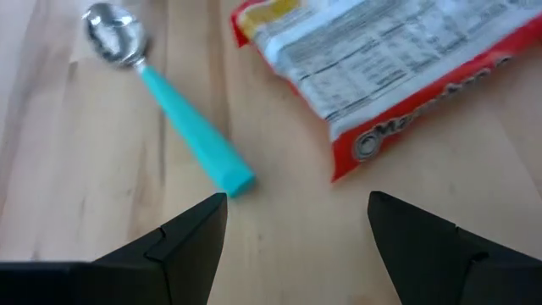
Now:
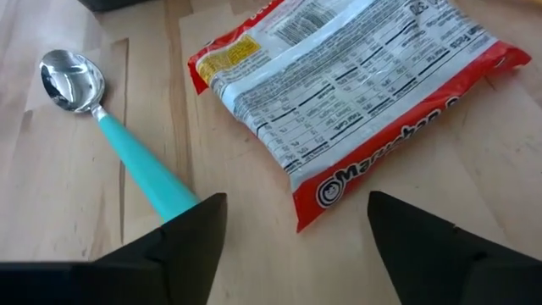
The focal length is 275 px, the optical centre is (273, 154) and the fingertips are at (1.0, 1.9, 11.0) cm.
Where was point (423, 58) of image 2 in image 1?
[476, 15]
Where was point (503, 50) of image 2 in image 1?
out of view
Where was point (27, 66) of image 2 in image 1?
[71, 20]
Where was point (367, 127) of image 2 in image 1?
[410, 83]
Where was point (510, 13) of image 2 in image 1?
out of view
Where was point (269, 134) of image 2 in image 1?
[311, 86]
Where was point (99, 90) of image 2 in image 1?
[141, 43]
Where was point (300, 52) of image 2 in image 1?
[346, 6]
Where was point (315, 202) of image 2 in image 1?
[351, 155]
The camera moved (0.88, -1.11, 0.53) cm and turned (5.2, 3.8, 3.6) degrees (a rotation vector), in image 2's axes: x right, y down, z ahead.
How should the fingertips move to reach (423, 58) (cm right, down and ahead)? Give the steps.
Same point in image 1: (476, 15)
Lens distortion: small
Without the rotation = (476, 15) rotated by (-5.2, -3.8, -3.6) degrees = (434, 39)
Shift in y = 39 - 58 = -19 px
Pixels from centre = 39 - 154 = -115 px
Depth = (focal length * move down - pixels from centre * move ahead) / shift = (275 * (-1.11) - (-115) * 0.53) / (-19) = (-305.25 - (-60.95)) / (-19) = -244.3 / (-19) = 12.9 cm
Right of the camera = (x - centre x) * depth / focal length = (423 - 273) * 12.9 / 275 = 7.0 cm
Down from the camera = (y - centre y) * depth / focal length = (58 - 154) * 12.9 / 275 = -4.5 cm
Offset = (right, down, depth) - fingertips = (7.0, -4.5, 12.9) - (1.0, 1.9, 11.0) = (6.0, -6.4, 1.9) cm
Between the fingers? no
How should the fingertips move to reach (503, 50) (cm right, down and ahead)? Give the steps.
Same point in image 1: out of view, so can't triangulate
Estimated depth ≈ 12.2 cm
Right of the camera = (x - centre x) * depth / focal length = (503 - 273) * 12.2 / 275 = 10.2 cm
Down from the camera = (y - centre y) * depth / focal length = (50 - 154) * 12.2 / 275 = -4.6 cm
Offset = (right, down, depth) - fingertips = (10.2, -4.6, 12.2) - (1.0, 1.9, 11.0) = (9.2, -6.5, 1.2) cm
Between the fingers? no
